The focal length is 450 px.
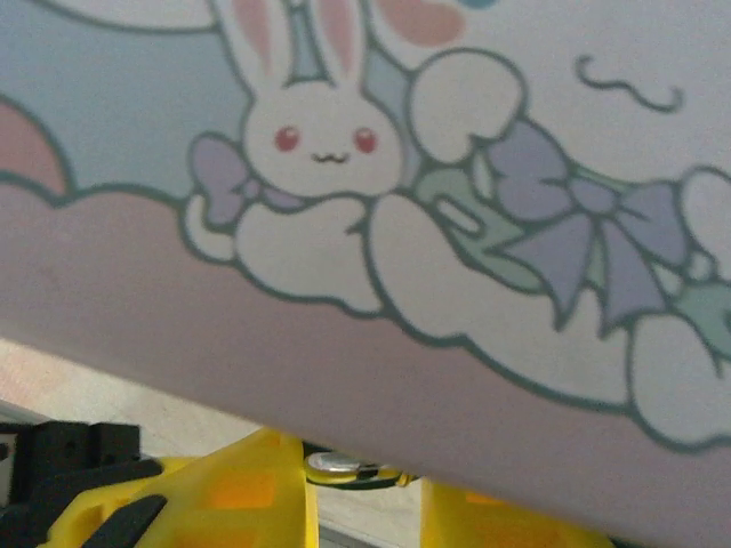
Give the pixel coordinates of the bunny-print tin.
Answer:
(343, 284)

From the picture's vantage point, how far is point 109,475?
14.5 cm

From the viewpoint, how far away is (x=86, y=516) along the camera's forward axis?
0.139m

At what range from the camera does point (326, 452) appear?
73 millimetres

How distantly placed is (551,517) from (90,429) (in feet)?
0.634

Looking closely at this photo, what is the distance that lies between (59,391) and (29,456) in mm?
297

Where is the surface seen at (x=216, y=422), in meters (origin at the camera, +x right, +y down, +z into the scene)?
(-0.104, 0.106, 0.322)

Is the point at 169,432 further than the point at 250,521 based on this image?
Yes

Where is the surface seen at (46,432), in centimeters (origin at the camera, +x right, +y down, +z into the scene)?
(-12.4, 6.2, 17.5)

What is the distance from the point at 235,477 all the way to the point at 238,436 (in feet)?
0.889

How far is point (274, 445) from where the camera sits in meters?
0.077

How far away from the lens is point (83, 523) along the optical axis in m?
0.138

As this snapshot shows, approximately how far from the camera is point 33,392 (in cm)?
44.3

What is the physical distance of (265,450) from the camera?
7.6 centimetres

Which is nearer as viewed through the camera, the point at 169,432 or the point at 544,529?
the point at 544,529

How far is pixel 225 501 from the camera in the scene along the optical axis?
62 millimetres

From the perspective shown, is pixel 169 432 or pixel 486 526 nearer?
pixel 486 526

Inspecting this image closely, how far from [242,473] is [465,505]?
34 millimetres
